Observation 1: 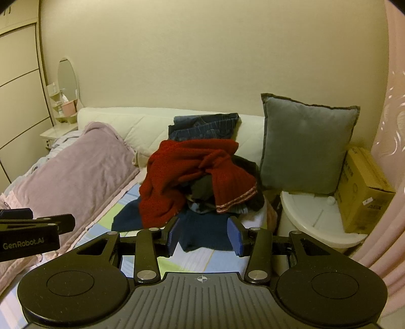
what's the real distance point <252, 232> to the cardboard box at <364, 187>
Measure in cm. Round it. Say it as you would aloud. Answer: fifty-nine centimetres
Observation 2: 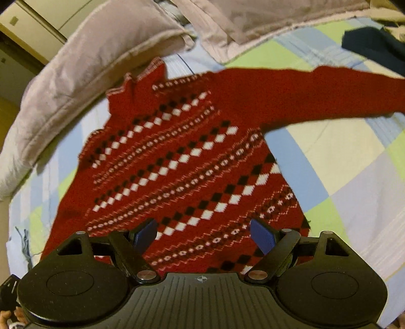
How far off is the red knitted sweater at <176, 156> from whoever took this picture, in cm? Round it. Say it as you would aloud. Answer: thirty-one centimetres
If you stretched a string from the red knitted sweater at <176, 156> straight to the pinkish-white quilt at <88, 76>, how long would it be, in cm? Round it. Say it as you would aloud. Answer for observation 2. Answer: thirty-seven centimetres
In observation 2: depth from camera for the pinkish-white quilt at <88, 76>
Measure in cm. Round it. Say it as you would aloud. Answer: thirty-nine centimetres
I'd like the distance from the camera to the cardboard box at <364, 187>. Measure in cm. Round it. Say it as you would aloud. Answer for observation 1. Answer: forty-three centimetres
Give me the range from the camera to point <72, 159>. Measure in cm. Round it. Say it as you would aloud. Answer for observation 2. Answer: forty-five centimetres
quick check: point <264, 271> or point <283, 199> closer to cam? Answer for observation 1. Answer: point <264, 271>
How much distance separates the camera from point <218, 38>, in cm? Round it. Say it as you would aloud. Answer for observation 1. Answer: seventy centimetres
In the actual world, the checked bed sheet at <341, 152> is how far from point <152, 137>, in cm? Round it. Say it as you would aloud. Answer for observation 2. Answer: thirty-two centimetres
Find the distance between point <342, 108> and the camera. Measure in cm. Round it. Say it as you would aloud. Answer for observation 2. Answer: twenty-three centimetres
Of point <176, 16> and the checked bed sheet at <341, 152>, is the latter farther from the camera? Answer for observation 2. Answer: no
